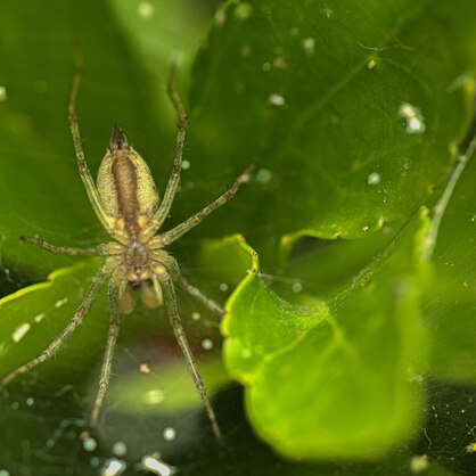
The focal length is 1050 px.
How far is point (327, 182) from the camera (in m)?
0.058
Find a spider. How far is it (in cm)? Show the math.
Location: (134, 245)
Opposite edges: (93, 426), (172, 67)
Size in the image = √((172 − 93)² + (426 − 67)²) = 368 px
Physical size ≈ 2.4 cm
Distance = focal length × physical size / size in the image = 1050 × 2.4 / 368 = 6.8 cm
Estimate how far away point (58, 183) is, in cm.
6.4
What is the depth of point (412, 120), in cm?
5.2
